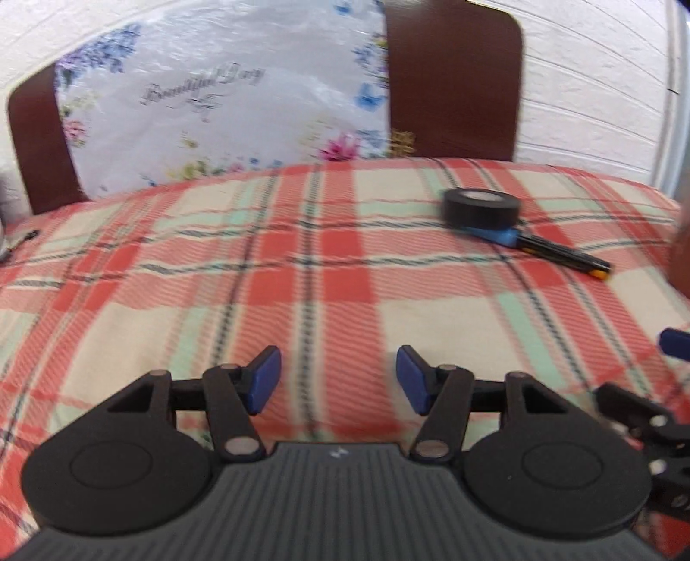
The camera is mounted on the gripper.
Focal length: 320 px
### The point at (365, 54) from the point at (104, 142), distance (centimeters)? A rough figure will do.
38 centimeters

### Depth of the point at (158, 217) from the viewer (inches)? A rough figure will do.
11 inches

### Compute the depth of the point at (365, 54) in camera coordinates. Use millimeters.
327 millimeters

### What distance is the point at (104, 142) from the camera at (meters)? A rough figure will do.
0.35 meters

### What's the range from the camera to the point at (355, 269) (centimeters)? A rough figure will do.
22 centimeters

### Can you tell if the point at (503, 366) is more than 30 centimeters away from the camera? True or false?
false

